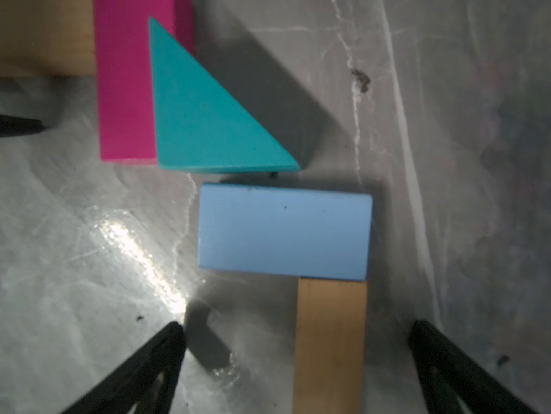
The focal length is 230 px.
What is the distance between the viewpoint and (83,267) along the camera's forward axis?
101 millimetres

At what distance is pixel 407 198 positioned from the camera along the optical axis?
9.1 cm

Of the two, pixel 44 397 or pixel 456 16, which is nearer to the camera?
pixel 456 16

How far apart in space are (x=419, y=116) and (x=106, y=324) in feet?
0.497

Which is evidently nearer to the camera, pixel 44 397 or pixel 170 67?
pixel 170 67

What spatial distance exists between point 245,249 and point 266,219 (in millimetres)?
12

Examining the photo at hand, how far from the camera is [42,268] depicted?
10.2 cm

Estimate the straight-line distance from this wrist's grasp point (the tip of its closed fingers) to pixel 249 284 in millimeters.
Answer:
28

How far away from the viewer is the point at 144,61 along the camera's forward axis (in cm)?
7.6

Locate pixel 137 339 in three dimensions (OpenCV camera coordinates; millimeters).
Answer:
(-58, 52, 101)

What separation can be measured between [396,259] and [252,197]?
0.063m

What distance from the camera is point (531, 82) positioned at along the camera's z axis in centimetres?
8.5

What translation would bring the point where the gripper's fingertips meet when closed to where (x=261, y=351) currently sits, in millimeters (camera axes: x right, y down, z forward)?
(-15, 7, 4)

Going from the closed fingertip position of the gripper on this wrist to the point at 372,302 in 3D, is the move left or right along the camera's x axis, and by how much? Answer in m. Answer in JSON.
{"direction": "right", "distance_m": 0.031}

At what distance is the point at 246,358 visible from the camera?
9.9 centimetres

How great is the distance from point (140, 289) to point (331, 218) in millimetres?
84

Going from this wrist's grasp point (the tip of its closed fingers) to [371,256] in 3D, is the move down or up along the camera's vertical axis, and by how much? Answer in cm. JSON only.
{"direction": "up", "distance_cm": 3.1}

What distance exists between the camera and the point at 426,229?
0.091 meters

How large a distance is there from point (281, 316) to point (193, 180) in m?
0.063

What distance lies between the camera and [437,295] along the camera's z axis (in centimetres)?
9.2

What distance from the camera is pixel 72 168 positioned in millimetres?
98

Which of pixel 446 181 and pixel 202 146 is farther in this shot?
pixel 446 181

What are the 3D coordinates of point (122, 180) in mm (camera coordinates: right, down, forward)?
(-62, -10, 97)

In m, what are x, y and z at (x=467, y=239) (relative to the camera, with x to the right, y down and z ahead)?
(0.078, 0.012, 0.090)

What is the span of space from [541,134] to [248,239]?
4.72 inches
